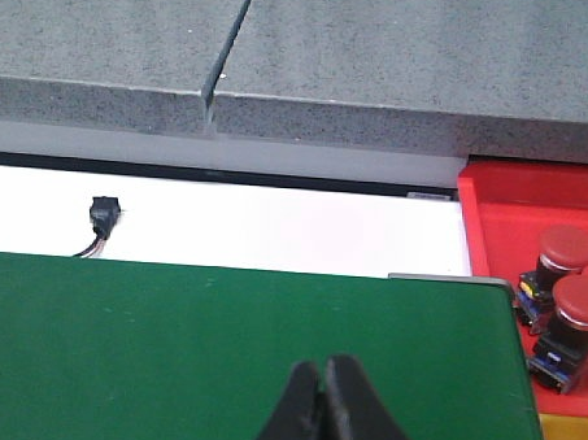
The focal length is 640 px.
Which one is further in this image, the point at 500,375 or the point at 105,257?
the point at 105,257

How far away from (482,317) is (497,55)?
0.994ft

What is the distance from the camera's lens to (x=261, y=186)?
58.5cm

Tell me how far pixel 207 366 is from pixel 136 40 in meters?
0.347

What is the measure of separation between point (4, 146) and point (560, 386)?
0.504 m

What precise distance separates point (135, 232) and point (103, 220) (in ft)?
0.089

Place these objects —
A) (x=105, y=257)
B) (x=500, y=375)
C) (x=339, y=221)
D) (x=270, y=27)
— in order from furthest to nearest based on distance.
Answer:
(x=270, y=27), (x=339, y=221), (x=105, y=257), (x=500, y=375)

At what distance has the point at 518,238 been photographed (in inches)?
20.91

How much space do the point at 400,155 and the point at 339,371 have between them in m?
0.467

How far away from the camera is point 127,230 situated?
53.4 cm

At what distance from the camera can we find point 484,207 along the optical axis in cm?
56.2

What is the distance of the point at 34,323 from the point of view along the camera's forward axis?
367 mm

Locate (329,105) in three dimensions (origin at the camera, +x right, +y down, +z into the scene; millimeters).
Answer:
(28, -91, 513)

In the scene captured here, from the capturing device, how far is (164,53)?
1.846 ft

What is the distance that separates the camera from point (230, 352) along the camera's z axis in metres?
0.354

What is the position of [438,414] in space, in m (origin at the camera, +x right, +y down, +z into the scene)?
(0.075, 0.101, 0.327)

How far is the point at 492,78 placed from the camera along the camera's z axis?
55.0 cm

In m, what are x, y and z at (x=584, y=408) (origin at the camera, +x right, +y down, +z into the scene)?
(0.172, 0.112, 0.373)

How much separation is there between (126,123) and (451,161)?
0.918ft

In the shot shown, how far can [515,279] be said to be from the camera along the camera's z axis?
0.494m

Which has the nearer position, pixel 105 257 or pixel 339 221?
pixel 105 257

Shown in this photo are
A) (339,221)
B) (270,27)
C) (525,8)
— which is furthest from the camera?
(525,8)

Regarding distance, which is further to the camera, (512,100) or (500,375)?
(512,100)
